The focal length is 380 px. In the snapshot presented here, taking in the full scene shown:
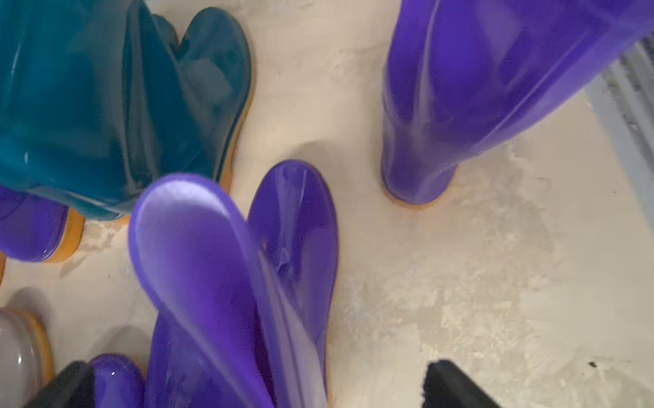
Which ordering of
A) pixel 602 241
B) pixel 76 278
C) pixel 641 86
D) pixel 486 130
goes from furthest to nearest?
pixel 641 86 → pixel 76 278 → pixel 602 241 → pixel 486 130

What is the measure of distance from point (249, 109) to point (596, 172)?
12.69 inches

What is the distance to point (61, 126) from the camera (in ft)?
0.536

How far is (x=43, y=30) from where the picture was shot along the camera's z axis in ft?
0.490

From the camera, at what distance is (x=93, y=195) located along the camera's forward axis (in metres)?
0.201

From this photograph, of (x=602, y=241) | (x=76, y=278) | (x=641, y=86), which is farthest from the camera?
(x=641, y=86)

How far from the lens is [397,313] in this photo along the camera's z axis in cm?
35.2

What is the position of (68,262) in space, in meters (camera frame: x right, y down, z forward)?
(-0.285, 0.062, 0.389)

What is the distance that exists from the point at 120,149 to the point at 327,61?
271mm

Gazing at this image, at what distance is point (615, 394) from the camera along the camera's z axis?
32.8 centimetres

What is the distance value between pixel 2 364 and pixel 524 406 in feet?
1.442

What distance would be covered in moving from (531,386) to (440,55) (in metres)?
0.255

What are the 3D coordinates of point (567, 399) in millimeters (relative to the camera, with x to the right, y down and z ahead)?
(170, 130, 329)

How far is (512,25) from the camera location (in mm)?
153

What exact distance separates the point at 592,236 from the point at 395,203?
0.499 feet

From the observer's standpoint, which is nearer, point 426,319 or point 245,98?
point 426,319

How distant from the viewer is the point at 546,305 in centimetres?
34.6

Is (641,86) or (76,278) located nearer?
(76,278)

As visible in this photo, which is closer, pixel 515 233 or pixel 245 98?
pixel 515 233

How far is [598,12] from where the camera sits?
0.123 metres

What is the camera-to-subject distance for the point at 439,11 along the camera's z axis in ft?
0.608

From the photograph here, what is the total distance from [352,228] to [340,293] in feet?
0.185

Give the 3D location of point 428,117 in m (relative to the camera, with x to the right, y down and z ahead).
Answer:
(0.056, -0.047, 0.230)
